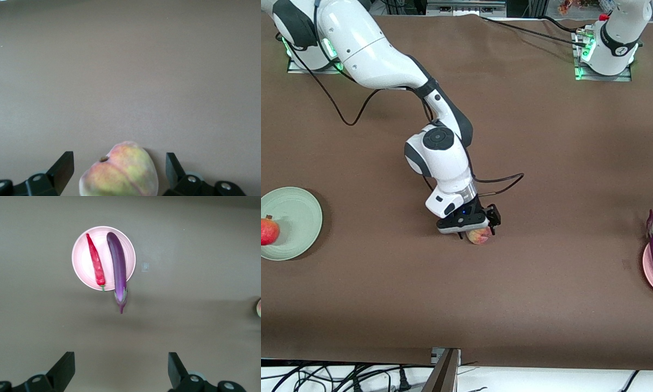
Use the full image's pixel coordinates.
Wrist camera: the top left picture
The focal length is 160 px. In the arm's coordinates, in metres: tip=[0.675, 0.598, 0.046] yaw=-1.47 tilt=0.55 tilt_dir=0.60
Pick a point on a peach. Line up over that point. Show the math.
Peach: pixel (119, 170)
Spot straight below the gripper: (121, 156)
Error right in the image ≈ 0.008 m
Error up in the image ≈ -0.013 m
Image right, in the arm's axes = (cos(yaw), sin(yaw)) = (cos(-1.47), sin(-1.47)) = (0.101, -0.995)
Image up, in the arm's axes = (-sin(yaw), cos(yaw)) = (0.995, 0.101)
Move = error right * image right + error up * image up = 0.008 * (0.101, -0.995) + (-0.013) * (0.995, 0.101) = (-0.012, -0.009) m
New position = tip + move = (0.675, 0.598) + (-0.012, -0.009) = (0.663, 0.589) m
Length of the move = sqrt((-0.012)^2 + (-0.009)^2) = 0.015 m
Lined up before moving (within 0.02 m)? 0.015 < 0.02, so yes
